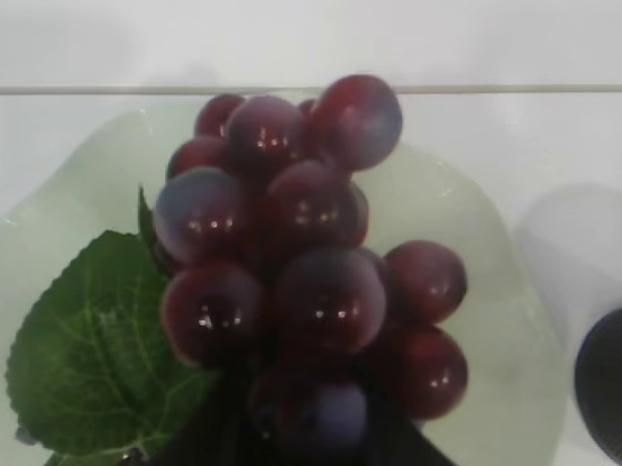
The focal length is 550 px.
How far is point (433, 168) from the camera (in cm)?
27.5
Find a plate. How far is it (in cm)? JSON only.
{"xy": [464, 225], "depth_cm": 26.9}
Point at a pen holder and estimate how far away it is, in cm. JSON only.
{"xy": [612, 387], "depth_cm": 23.2}
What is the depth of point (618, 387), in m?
0.229
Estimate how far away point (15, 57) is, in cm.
27.2
